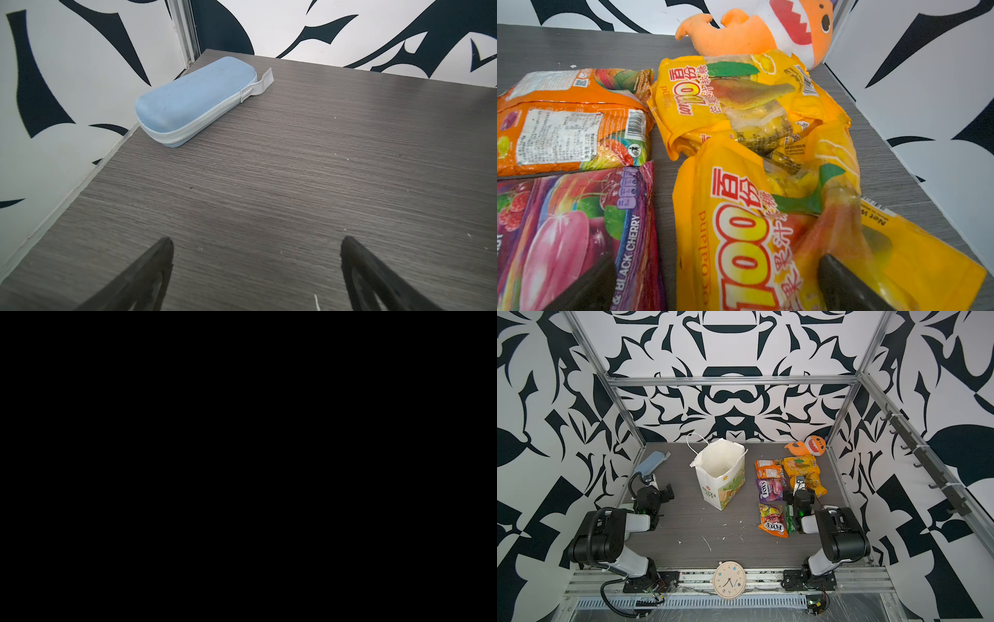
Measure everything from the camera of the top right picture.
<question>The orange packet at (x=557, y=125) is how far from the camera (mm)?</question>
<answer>157 millimetres</answer>
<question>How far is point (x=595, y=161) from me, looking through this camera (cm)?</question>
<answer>15.9 centimetres</answer>
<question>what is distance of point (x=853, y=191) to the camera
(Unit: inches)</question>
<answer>4.9 inches</answer>
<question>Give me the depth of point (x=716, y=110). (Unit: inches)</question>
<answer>7.2 inches</answer>
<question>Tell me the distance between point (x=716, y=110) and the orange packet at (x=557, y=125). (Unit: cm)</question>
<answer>13.7 centimetres</answer>
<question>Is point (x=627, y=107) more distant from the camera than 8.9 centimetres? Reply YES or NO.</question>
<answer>YES</answer>
